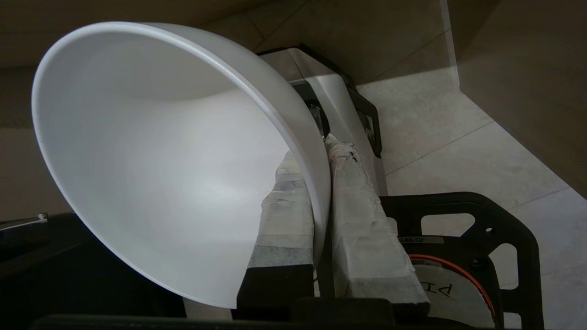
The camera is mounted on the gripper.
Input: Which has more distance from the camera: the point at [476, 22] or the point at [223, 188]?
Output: the point at [476, 22]
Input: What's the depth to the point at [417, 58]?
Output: 36.2 inches
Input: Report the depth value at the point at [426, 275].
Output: 9.6 inches
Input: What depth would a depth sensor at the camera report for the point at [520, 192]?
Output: 39.7 inches
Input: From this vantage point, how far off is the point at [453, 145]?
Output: 39.7 inches
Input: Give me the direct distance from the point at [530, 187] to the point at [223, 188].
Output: 45.3 inches
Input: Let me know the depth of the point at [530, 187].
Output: 39.0 inches
